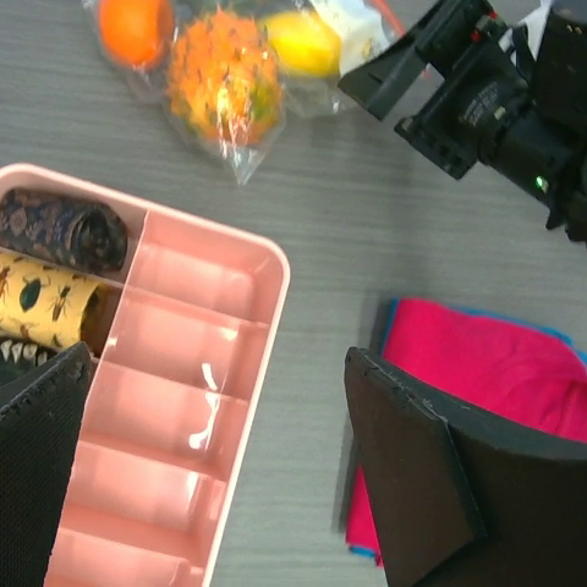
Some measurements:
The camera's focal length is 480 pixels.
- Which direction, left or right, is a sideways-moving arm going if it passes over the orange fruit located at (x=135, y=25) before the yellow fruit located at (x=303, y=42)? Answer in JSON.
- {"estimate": "right"}
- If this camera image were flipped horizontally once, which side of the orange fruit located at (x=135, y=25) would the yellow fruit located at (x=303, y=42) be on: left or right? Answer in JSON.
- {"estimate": "left"}
